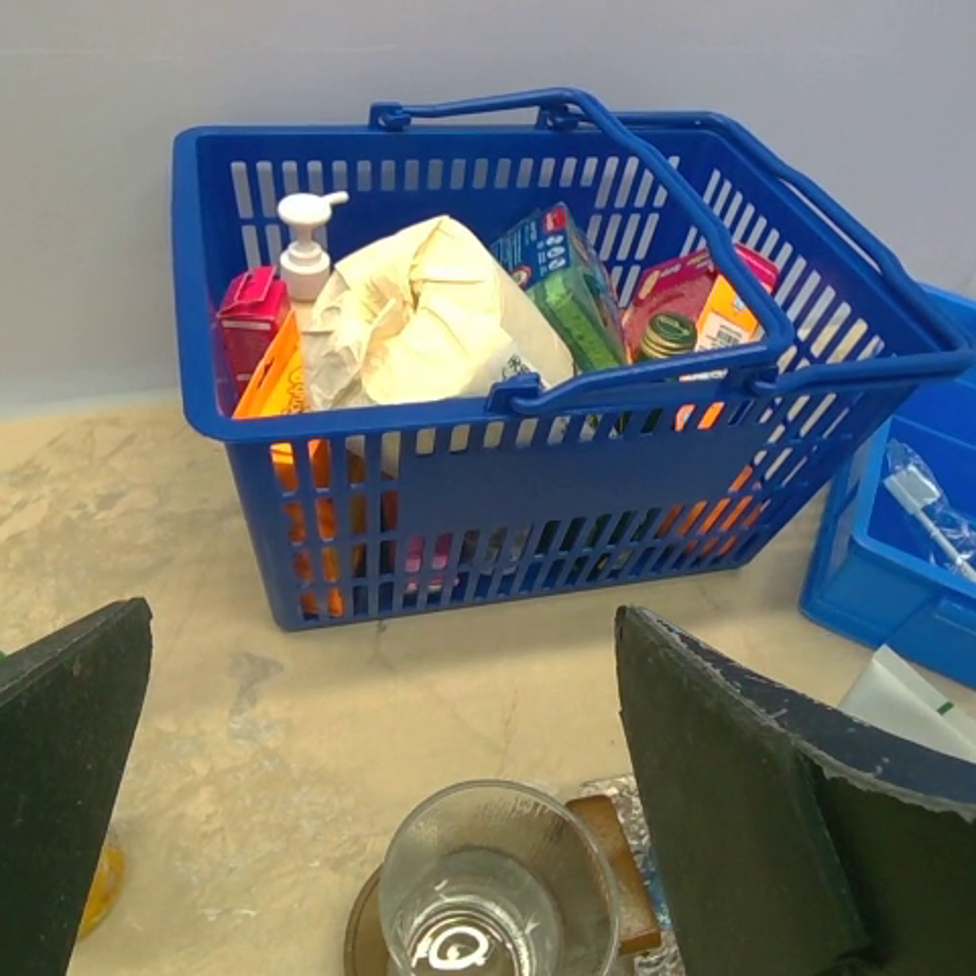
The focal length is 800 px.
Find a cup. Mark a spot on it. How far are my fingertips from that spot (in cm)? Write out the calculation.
Where the fingertips would meet: pixel (379, 625), depth ≈ 14.8 cm
Cup: pixel (499, 885), depth ≈ 30.9 cm
Ahead = object depth − fingertip depth = 30.9 − 14.8 = 16.1 cm
Right of the fingertips ≈ 3.8 cm
Down from the fingertips ≈ 12.9 cm
Straight-line distance = √(ahead² + right² + down²) = √(16.1² + 3.8² + 12.9²) = 21.0 cm
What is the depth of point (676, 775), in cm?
11.4
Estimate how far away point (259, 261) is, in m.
0.554
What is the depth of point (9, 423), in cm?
58.1
